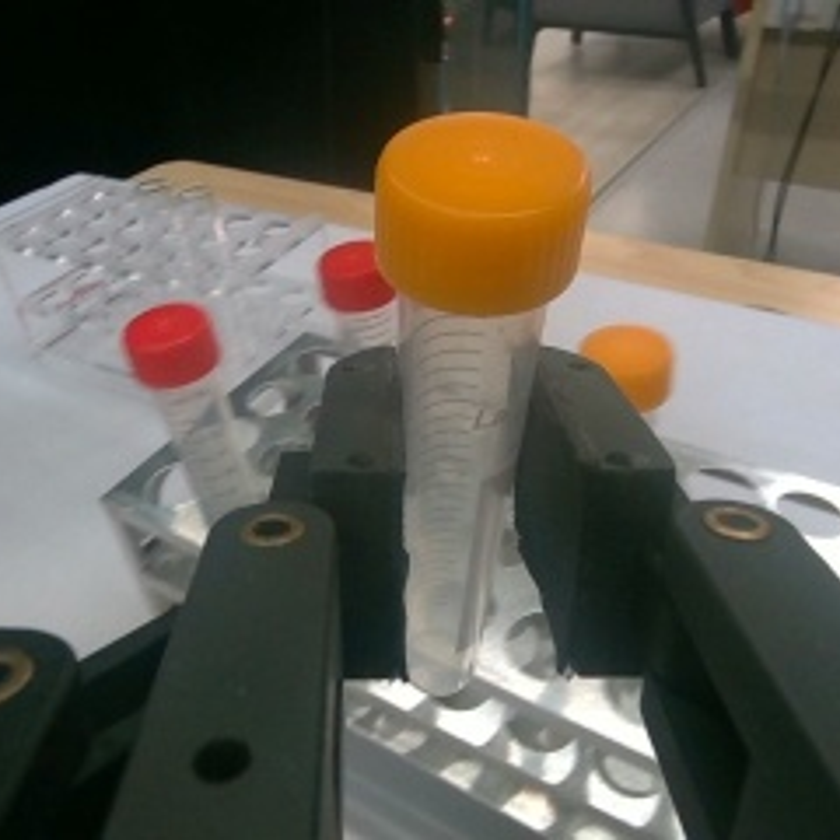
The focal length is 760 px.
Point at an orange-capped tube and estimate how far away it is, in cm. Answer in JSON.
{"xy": [481, 173], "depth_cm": 6.4}
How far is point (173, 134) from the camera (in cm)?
135.9
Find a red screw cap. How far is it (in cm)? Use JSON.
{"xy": [173, 344], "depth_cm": 17.0}
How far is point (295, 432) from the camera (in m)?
0.24
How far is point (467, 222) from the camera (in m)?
0.06
